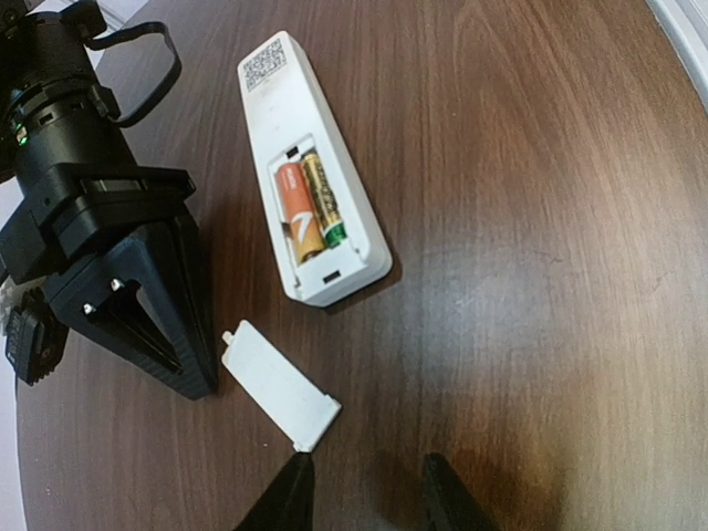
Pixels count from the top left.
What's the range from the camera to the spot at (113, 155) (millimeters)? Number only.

122

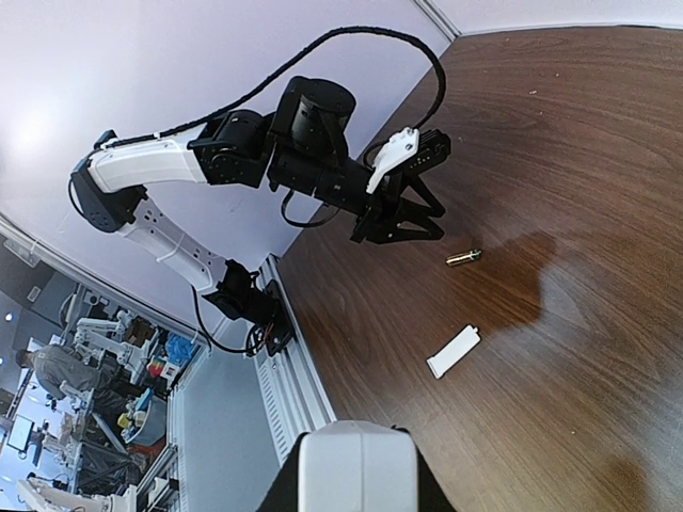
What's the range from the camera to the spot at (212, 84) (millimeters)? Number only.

673

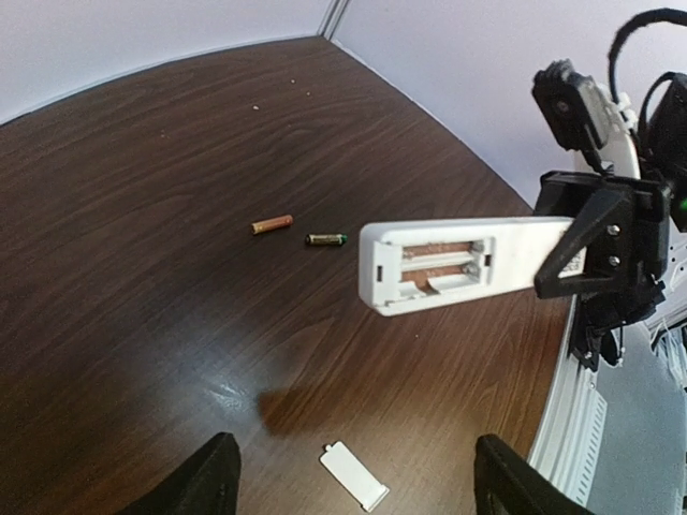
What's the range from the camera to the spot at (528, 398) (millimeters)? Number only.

378

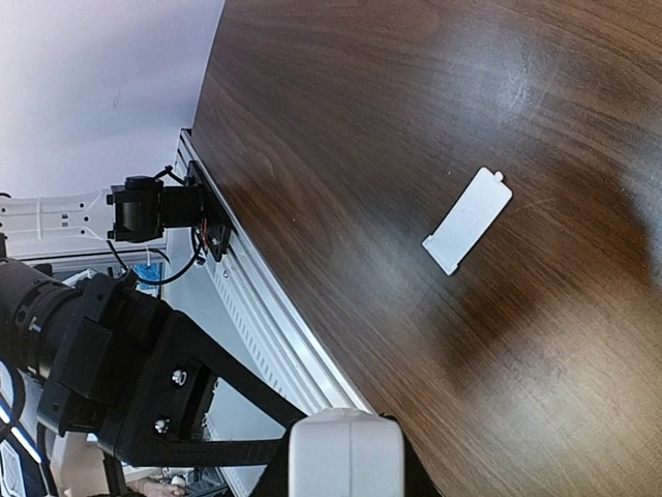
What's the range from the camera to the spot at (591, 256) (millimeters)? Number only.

138

